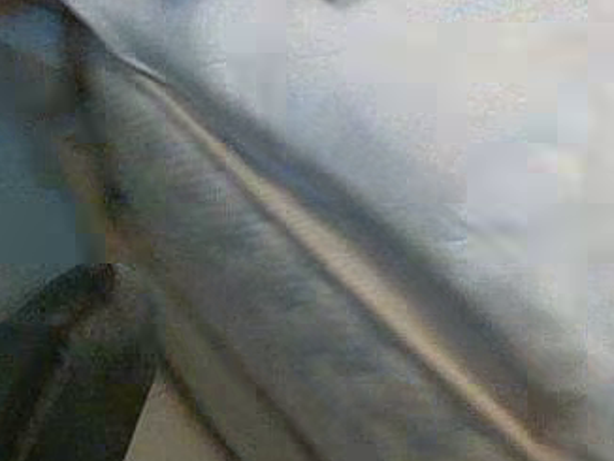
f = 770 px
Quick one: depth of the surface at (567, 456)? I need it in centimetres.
28.0 cm

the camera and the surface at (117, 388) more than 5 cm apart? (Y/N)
Y

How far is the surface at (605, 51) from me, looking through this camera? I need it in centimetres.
39.2 cm

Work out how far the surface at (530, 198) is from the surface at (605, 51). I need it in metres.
0.123 m

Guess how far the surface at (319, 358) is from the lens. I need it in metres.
0.466 m

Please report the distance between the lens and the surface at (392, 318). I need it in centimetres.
36.0 cm

